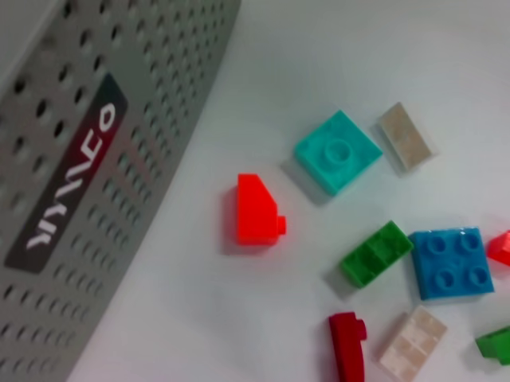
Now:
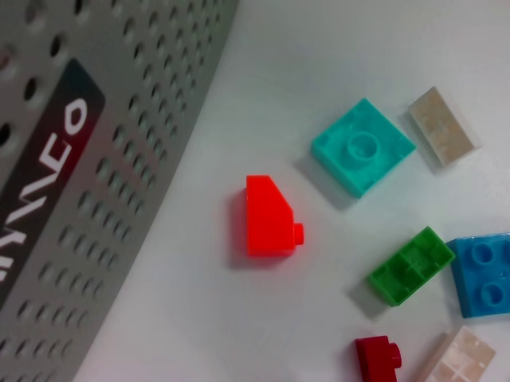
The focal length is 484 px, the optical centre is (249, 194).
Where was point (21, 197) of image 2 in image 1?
[66, 177]
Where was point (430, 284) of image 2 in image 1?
[393, 270]
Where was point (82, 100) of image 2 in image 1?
[112, 105]
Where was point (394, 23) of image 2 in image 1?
[368, 46]
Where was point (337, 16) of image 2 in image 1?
[319, 39]
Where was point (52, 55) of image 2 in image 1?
[94, 70]
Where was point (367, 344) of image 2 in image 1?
[338, 319]
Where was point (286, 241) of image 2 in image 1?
[271, 231]
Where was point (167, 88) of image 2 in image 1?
[174, 98]
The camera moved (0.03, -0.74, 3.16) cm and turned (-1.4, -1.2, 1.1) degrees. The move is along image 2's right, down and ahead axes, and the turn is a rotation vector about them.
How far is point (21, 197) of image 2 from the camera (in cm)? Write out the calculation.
In image 1: (66, 177)
Lens distortion: small
Corrected for the turn = (66, 177) rotated by (1.4, 1.2, -1.1) degrees = (77, 169)
Shift in x = 77 - 21 = 56 px
Pixels from centre = 77 - 249 = -172 px
Depth = (focal length · move right - pixels from centre · move ahead) / shift = (484 · 0.03 - (-172) · 3.16) / 56 = (14.52 - (-543.52)) / 56 = 558.04 / 56 = 10.0 cm
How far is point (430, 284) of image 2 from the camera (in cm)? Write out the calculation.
In image 1: (393, 270)
Lens distortion: small
Corrected for the turn = (393, 270) rotated by (1.4, 1.2, -1.1) degrees = (405, 256)
Shift in y = 256 - 284 = -28 px
Pixels from centre = 256 - 194 = 62 px
Depth = (focal length · move down - pixels from centre · move ahead) / shift = (484 · (-0.74) - 62 · 3.16) / (-28) = (-358.16 - 195.92) / (-28) = -554.08 / (-28) = 19.8 cm
